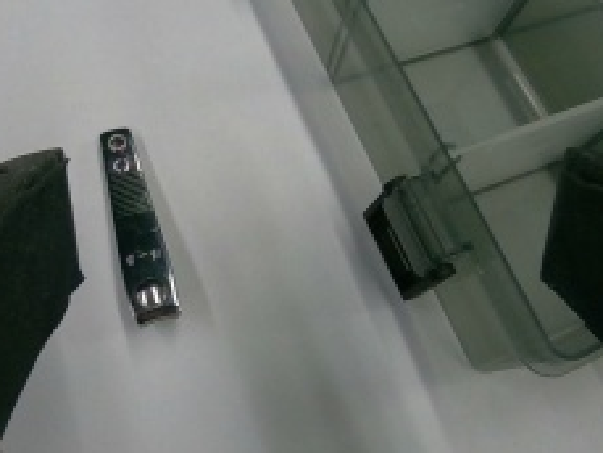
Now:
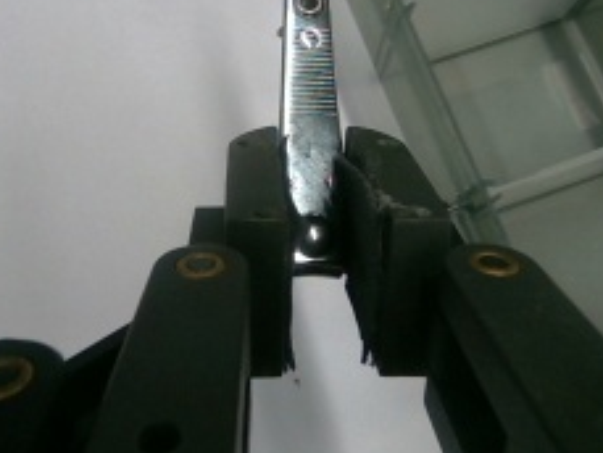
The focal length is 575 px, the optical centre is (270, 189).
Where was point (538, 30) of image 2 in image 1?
[471, 46]
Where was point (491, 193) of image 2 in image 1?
[452, 155]
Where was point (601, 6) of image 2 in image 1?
[525, 21]
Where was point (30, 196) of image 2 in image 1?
out of view
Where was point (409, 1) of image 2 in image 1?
out of view
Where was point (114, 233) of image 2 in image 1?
hidden
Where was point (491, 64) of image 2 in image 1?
[432, 73]
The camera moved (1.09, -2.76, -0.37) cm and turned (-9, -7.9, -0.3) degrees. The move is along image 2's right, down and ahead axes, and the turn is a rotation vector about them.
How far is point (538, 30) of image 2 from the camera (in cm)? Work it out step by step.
Match in image 1: (471, 46)
Lens distortion: small
Without the rotation = (471, 46) rotated by (9, 7.9, 0.3) degrees = (581, -66)
Shift in y = -66 − 30 = -96 px
Pixels from centre = -66 − 189 = -255 px
Depth = (focal length × move down − pixels from centre × move ahead) / shift = (575 × (-2.76) − (-255) × (-0.37)) / (-96) = (-1587 − 94.35) / (-96) = -1681.35 / (-96) = 17.5 cm
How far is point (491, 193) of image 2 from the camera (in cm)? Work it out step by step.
Match in image 1: (452, 155)
Lens distortion: small
Without the rotation = (452, 155) rotated by (9, 7.9, 0.3) degrees = (550, 59)
Shift in y = 59 − 193 = -134 px
Pixels from centre = 59 − 189 = -130 px
Depth = (focal length × move down − pixels from centre × move ahead) / shift = (575 × (-2.76) − (-130) × (-0.37)) / (-134) = (-1587 − 48.1) / (-134) = -1635.1 / (-134) = 12.2 cm
